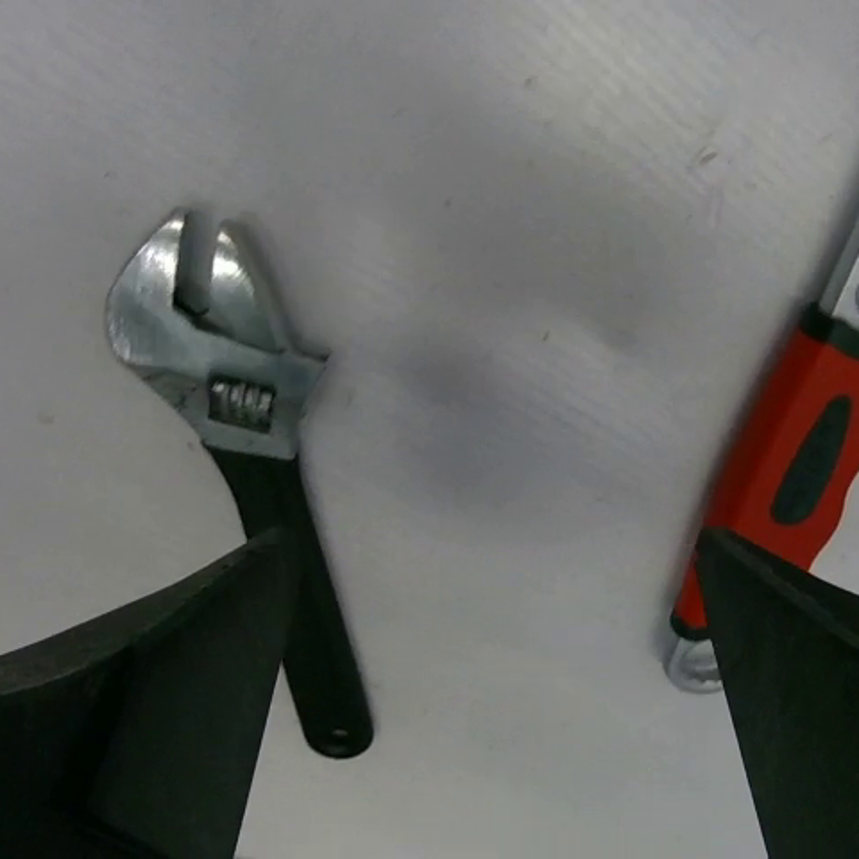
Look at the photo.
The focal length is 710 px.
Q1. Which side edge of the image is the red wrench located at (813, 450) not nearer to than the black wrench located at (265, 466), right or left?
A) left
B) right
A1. A)

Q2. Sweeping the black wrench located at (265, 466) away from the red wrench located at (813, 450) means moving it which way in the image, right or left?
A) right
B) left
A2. B)

